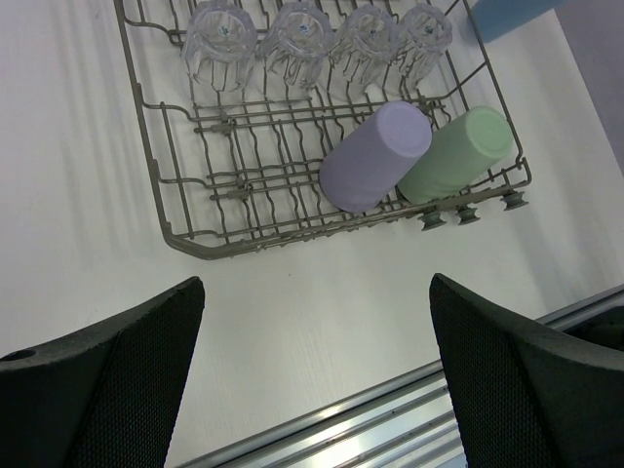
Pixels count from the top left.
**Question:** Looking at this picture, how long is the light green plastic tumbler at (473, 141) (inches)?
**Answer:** About 6 inches

